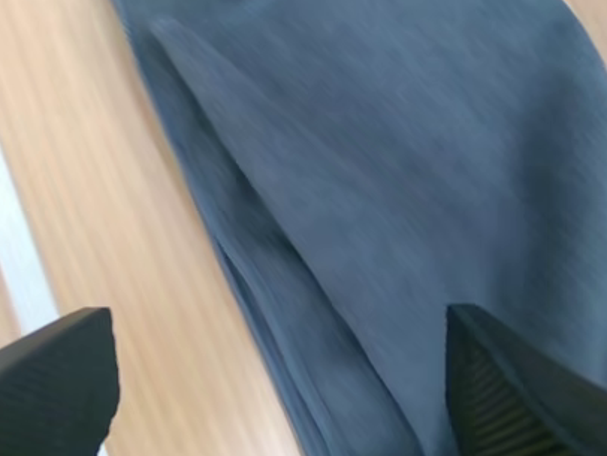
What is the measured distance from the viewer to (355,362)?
0.227 meters

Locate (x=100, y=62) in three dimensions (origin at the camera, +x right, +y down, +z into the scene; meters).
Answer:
(-0.079, -0.065, 0.229)

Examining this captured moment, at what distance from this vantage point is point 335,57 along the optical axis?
0.248 meters

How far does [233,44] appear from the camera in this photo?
239mm

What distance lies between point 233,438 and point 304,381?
0.032 meters

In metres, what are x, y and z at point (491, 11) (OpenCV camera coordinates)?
(0.092, -0.106, 0.272)

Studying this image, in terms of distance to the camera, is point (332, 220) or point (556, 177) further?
point (556, 177)

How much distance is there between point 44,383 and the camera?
95mm

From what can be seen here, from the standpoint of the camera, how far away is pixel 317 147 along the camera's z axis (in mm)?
240

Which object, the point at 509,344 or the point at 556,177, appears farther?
the point at 556,177

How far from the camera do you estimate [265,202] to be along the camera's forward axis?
0.757ft

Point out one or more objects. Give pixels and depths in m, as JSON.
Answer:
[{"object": "towel", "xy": [452, 142], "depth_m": 0.254}]

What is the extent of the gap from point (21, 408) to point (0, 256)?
0.456 ft

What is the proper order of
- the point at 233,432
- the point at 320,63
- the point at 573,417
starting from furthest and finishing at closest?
1. the point at 320,63
2. the point at 233,432
3. the point at 573,417

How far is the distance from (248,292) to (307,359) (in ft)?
0.110

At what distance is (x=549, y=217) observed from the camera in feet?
0.844

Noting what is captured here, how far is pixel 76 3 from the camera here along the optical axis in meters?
0.230

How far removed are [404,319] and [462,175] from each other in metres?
0.069
